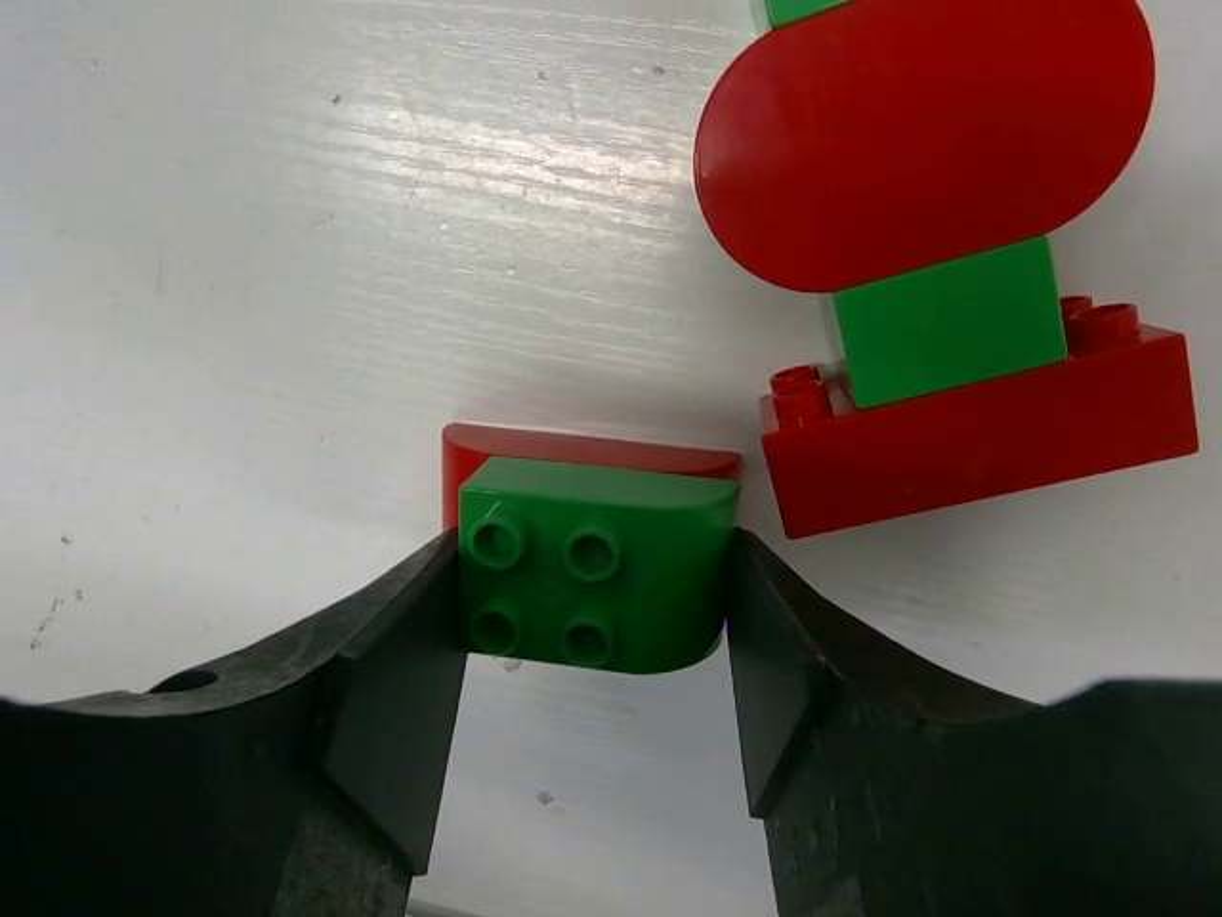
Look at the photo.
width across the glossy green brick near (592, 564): 45mm
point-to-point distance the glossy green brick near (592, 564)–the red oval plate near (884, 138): 79mm
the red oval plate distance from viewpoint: 105mm
